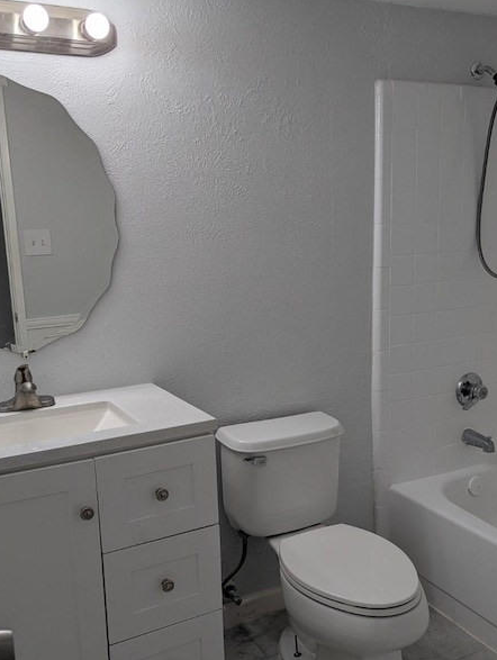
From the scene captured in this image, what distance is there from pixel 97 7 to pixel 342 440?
165 cm

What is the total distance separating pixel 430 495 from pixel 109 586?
1.34m

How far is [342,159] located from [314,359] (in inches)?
28.0

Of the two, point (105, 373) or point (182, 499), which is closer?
point (182, 499)

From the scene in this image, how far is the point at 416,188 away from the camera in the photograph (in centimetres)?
254

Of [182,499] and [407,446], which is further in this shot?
[407,446]

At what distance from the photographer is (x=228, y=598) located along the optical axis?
7.65 ft

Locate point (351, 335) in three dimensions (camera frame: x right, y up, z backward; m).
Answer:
(0.38, -0.02, -2.54)

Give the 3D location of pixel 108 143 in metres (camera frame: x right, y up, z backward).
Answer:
(-0.41, 0.55, -2.04)

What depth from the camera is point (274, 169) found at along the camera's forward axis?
7.57 ft

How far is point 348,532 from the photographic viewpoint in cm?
215

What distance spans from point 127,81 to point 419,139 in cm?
109

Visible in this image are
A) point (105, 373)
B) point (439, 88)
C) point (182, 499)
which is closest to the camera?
point (182, 499)

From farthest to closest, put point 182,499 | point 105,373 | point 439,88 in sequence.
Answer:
1. point 439,88
2. point 105,373
3. point 182,499

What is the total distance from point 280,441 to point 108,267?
76cm

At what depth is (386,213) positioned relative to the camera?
251 cm

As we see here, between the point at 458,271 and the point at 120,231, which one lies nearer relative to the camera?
the point at 120,231

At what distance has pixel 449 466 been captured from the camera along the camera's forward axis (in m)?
2.78

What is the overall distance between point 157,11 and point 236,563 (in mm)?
1815

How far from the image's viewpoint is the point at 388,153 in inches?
97.6

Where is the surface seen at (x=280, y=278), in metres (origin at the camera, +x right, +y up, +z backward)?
(0.11, 0.18, -2.37)

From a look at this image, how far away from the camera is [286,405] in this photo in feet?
8.03

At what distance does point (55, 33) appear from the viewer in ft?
6.24
